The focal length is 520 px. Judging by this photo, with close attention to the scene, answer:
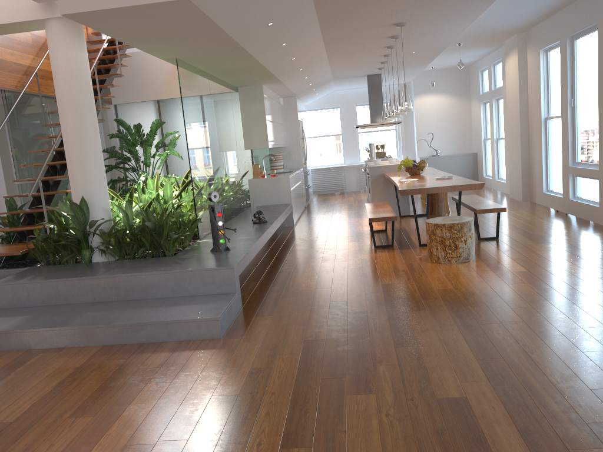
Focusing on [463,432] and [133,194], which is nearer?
[463,432]

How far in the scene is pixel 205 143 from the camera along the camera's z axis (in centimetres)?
611

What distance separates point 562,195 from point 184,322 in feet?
20.0

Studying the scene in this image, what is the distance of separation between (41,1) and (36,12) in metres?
0.12

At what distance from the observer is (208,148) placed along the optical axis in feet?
20.4

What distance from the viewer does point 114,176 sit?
29.9 ft

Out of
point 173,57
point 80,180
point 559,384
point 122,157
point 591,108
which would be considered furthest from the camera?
point 122,157

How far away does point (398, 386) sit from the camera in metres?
2.68

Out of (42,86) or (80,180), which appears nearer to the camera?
(80,180)

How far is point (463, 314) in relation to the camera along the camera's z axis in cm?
364

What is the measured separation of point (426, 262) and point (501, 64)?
20.9ft

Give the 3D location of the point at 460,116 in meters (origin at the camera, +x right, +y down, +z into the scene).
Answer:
(3.76, -2.58, 12.33)

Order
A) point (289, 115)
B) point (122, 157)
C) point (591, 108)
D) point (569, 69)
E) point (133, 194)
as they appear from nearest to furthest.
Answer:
point (133, 194) → point (591, 108) → point (569, 69) → point (122, 157) → point (289, 115)

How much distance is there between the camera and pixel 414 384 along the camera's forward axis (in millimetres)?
2683

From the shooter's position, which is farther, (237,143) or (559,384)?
(237,143)

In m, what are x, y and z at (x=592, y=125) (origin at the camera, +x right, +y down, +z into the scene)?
(3.59, -1.24, 6.43)

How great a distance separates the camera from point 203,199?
5.86 metres

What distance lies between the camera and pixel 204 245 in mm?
5227

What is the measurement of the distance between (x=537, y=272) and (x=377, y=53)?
4.60 m

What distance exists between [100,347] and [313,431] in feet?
6.51

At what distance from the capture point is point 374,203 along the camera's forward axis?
7174 millimetres

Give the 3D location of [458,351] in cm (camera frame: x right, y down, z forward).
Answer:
(91, 73, 303)

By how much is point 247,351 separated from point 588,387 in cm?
192
